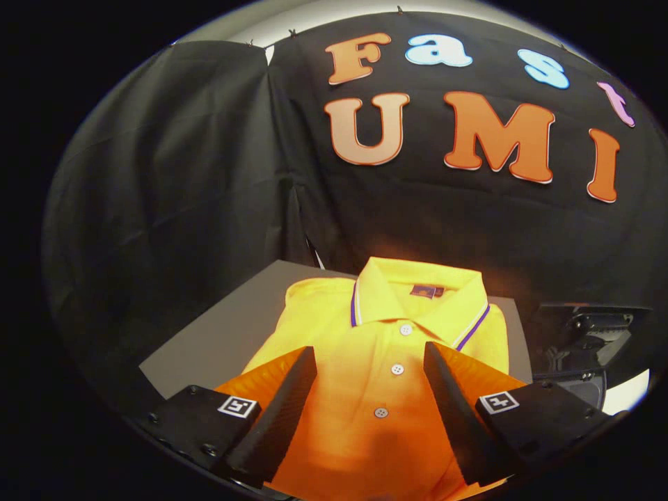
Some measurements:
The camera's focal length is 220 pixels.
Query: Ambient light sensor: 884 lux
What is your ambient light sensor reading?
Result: 884 lux
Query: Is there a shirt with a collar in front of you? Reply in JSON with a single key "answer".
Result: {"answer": "yes"}
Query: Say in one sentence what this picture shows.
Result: A yellow polo shirt lies on a grey surface between two gripper fingers, with colourful letters on a black cloth backdrop behind it.
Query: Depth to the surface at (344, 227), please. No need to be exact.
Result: 925 millimeters.
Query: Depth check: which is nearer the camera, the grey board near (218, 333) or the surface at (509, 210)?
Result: The grey board near (218, 333).
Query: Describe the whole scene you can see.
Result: A fisheye view shows a yellow, short-buttoned polo shirt laid out on a flat grey surface, with your two gripper fingers reaching in from the bottom. Behind it hangs a black cloth backdrop with large letters spelling "Fast UMI". A dark piece of equipment sits off to the right.
